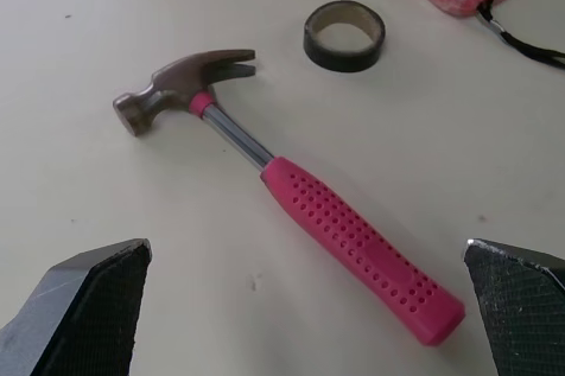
i wonder if the dark tape roll at 350,12 is wider than 2 centimeters
(yes/no) -> yes
